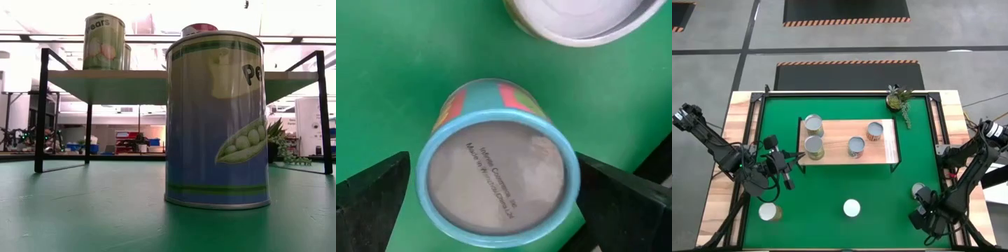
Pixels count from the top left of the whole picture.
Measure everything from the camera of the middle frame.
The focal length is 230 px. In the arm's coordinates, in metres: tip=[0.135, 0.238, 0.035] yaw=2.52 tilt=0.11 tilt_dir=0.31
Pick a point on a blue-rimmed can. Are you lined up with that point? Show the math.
Blue-rimmed can: at (498, 174)
Going straight down, the gripper lands at: (493, 163)
Error right in the image ≈ 0.002 m
Error up in the image ≈ 0.005 m, after correcting for the viewing angle (in raw pixels, the point is below the landing spot)
Image right, in the arm's axes = (cos(yaw), sin(yaw)) = (cos(2.52), sin(2.52)) = (-0.813, 0.582)
Image up, in the arm's axes = (-sin(yaw), cos(yaw)) = (-0.582, -0.813)
Move = error right × image right + error up × image up = 0.002 × (-0.813, 0.582) + 0.005 × (-0.582, -0.813) = (-0.005, -0.003) m
New position = tip + move = (0.135, 0.238) + (-0.005, -0.003) = (0.130, 0.235) m
Distance to move = √((-0.005)² + (-0.003)²) = 0.006 m
Lined up (within 0.02 m)? 0.006 < 0.02, so yes
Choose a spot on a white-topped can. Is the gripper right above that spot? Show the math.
White-topped can: at (584, 17)
Going straight down, the gripper lands at: (493, 163)
Error right in the image ≈ 0.036 m
Error up in the image ≈ 0.064 m
Image right, in the arm's axes = (cos(yaw), sin(yaw)) = (cos(2.52), sin(2.52)) = (-0.813, 0.582)
Image up, in the arm's axes = (-sin(yaw), cos(yaw)) = (-0.582, -0.813)
Move = error right × image right + error up × image up = 0.036 × (-0.813, 0.582) + 0.064 × (-0.582, -0.813) = (-0.067, -0.031) m
New position = tip + move = (0.135, 0.238) + (-0.067, -0.031) = (0.068, 0.207) m
Distance to move = √((-0.067)² + (-0.031)²) = 0.074 m
Lined up (within 0.02 m)? 0.074 ≥ 0.02, so no
